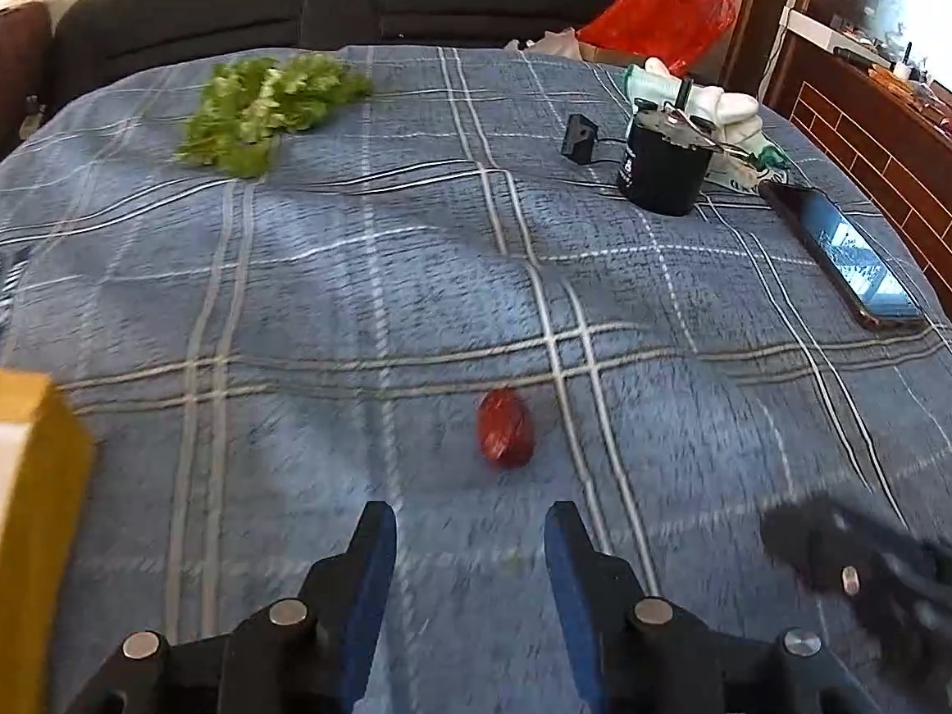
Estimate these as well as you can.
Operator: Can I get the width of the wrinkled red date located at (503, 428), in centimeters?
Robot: Approximately 2 centimeters.
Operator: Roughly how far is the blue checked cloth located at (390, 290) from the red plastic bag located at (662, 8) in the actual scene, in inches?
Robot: Approximately 39 inches.
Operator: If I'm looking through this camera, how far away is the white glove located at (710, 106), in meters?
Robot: Approximately 0.28 meters.
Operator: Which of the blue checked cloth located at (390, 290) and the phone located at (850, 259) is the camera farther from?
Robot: The phone.
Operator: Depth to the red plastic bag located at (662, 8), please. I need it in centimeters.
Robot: Approximately 76 centimeters.
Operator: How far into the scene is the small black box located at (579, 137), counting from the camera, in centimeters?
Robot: Approximately 31 centimeters.
